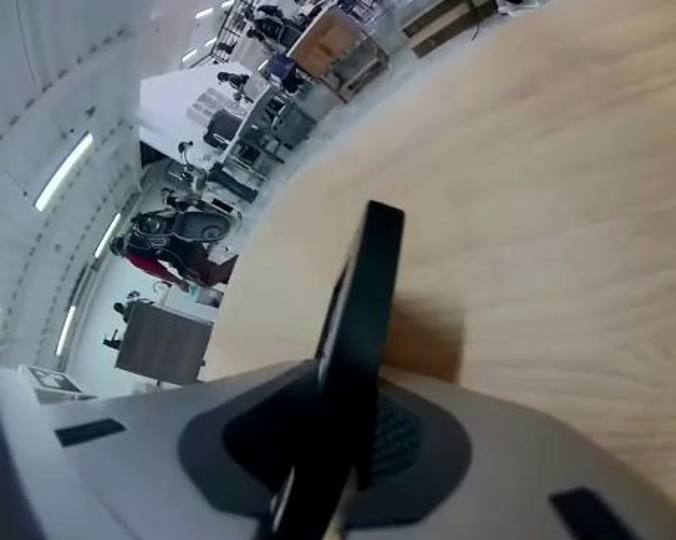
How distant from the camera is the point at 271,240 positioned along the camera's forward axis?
1.322 ft

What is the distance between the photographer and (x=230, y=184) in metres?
3.21

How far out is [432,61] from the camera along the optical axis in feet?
3.48

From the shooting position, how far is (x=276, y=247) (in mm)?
371

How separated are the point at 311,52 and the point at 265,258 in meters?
2.13

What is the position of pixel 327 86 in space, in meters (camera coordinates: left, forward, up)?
(0.084, 1.752, 1.767)

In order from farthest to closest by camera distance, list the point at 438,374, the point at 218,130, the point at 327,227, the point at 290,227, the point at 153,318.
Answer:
the point at 218,130 > the point at 153,318 > the point at 290,227 > the point at 327,227 > the point at 438,374

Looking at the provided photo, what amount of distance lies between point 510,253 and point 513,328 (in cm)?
4.2

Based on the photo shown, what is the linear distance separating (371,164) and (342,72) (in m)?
2.37

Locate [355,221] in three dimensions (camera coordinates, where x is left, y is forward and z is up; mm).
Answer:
(-19, 233, 51)

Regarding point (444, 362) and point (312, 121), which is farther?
point (312, 121)

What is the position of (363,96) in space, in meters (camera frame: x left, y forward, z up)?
(-0.242, 1.686, 1.566)

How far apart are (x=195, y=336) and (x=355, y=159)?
1574 mm

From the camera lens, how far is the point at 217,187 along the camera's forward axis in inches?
132.43

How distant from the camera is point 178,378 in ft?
4.00

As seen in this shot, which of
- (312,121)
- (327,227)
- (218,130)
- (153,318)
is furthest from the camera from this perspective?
(218,130)

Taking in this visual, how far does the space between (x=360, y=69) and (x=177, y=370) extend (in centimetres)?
293.2

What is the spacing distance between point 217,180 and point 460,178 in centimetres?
378.4

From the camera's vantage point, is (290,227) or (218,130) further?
(218,130)

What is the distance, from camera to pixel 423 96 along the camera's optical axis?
0.22 meters

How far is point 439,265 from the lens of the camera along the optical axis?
14.3cm

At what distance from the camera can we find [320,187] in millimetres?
332

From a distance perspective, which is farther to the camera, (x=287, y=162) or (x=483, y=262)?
(x=287, y=162)
